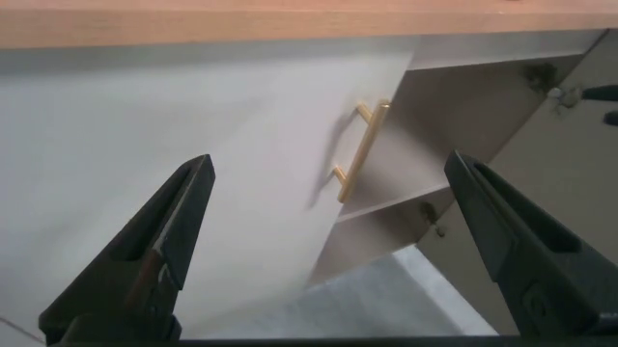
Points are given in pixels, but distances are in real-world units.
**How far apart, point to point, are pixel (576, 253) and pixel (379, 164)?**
Taking depth into account, pixel (576, 253) and pixel (379, 164) are 63.6 cm apart.

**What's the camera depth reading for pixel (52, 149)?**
The distance between the camera and pixel (52, 149) comes out to 19.6 cm.

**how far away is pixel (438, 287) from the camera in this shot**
The depth of pixel (438, 287) is 99.0 cm.

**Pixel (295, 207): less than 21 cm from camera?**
No

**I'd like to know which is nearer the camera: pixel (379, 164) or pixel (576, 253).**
Of pixel (379, 164) and pixel (576, 253), the one in front from the camera's view is pixel (576, 253).

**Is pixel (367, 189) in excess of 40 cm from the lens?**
Yes

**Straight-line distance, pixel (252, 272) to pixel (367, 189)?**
The estimated distance from pixel (367, 189) to pixel (252, 272) is 28.6 cm.

